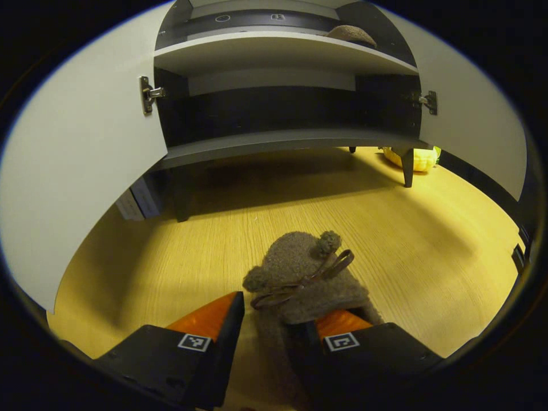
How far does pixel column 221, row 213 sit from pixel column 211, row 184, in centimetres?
12.5 cm
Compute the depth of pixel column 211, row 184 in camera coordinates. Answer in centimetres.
38.8 cm
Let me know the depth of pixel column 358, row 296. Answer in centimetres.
10.1 cm
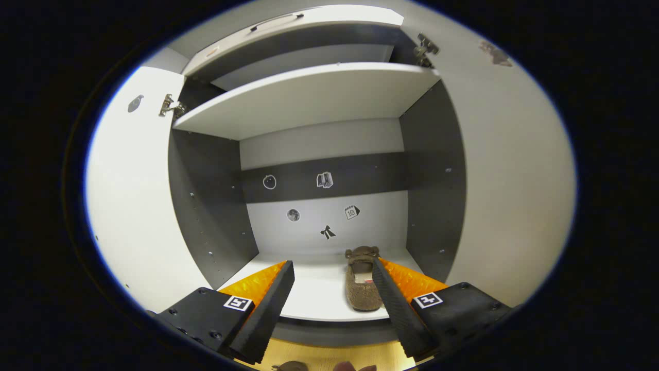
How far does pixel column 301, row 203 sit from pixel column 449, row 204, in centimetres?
38.9 cm
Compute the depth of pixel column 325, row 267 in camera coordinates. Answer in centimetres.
42.2 cm
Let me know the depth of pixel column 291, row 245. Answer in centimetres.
50.8 cm
